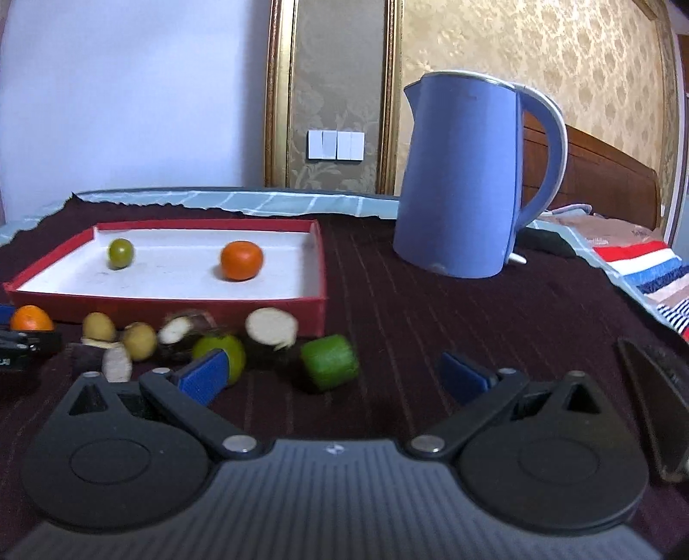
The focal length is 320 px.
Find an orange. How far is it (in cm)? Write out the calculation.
Location: (240, 257)
Edges: (241, 241), (241, 280)
Span in the image = 280 − 241 = 39 px
Physical span ≈ 3.7 cm
Depth = focal length × physical span / span in the image = 320 × 3.7 / 39 = 30.4 cm
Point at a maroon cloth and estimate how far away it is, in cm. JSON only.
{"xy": [546, 318], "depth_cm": 25.8}
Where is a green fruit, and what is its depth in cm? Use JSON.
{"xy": [120, 251], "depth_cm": 30.2}
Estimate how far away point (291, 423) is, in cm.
16.1
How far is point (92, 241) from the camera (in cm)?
34.0
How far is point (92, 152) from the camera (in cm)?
85.7
